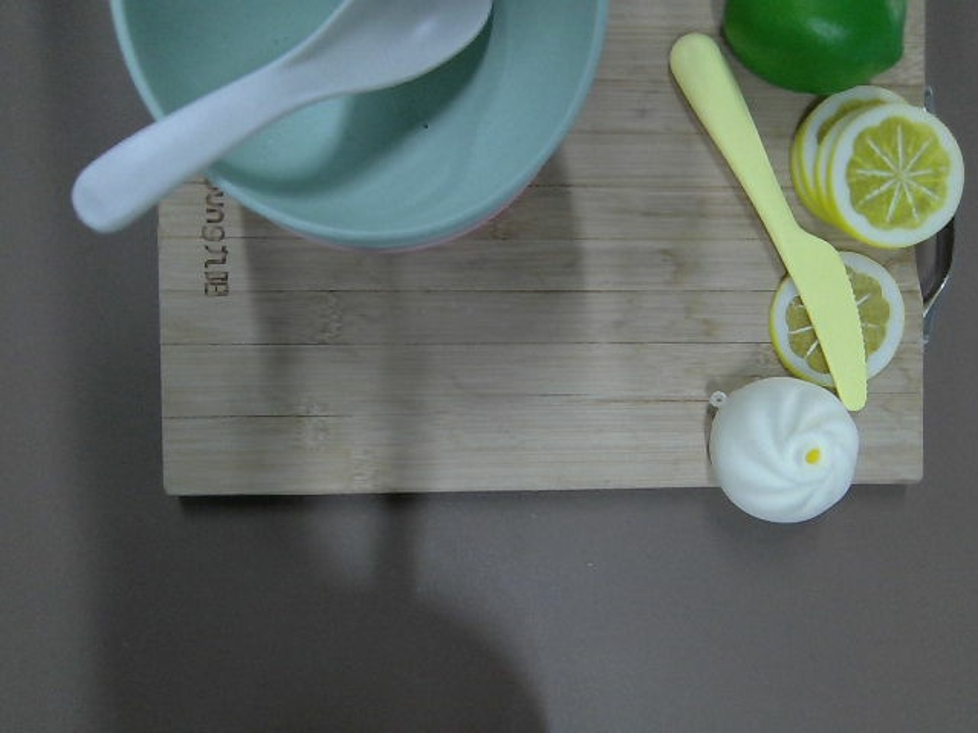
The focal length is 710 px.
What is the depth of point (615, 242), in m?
0.304
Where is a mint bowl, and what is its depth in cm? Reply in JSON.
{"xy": [405, 167], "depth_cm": 24.5}
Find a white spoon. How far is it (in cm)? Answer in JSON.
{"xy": [375, 45], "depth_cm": 22.7}
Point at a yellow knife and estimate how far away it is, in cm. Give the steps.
Position in the image: (813, 263)
Edge pixels: (689, 33), (866, 377)
Size in pixels = √((866 - 689)² + (377 - 33)²) = 387 px
True size ≈ 16.4 cm
Depth = focal length × true size / size in pixels = 710 × 16.4 / 387 = 30.1 cm
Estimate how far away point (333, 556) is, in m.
0.315
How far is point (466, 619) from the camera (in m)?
0.319
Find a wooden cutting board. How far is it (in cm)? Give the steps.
Position in the image: (552, 350)
Edge pixels: (159, 253), (768, 241)
Size in pixels = √((768 - 159)² + (253 - 241)²) = 609 px
True size ≈ 26.0 cm
Depth = focal length × true size / size in pixels = 710 × 26.0 / 609 = 30.3 cm
